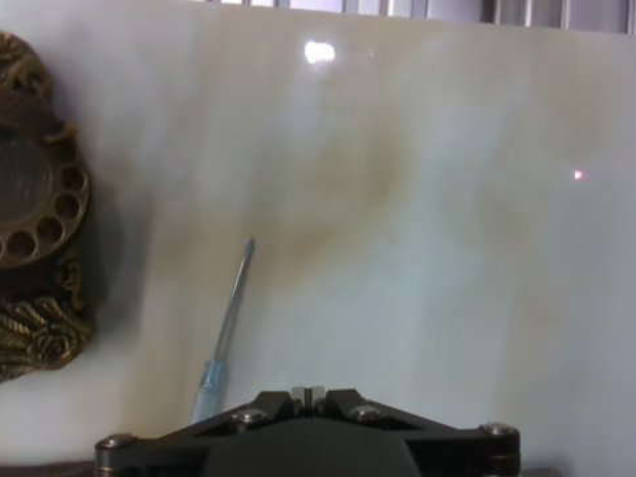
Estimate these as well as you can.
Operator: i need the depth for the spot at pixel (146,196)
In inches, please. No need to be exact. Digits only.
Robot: 14
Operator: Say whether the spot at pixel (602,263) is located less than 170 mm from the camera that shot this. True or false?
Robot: False
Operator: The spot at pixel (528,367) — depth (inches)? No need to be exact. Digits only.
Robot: 13
